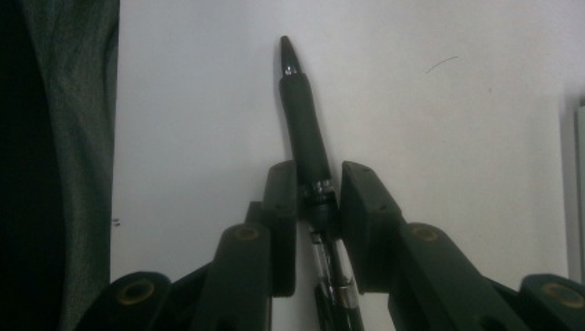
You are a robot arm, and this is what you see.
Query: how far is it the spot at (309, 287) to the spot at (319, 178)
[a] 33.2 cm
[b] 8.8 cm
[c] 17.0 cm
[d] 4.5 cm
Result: [d]
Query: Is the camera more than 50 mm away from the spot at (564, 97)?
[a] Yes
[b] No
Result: [a]
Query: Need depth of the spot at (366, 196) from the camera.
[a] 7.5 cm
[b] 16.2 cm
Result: [a]
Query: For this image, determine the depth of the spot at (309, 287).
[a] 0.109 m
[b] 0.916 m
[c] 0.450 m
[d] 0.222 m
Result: [a]
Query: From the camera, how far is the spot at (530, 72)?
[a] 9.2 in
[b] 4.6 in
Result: [b]
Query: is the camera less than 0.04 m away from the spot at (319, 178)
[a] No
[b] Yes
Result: [a]
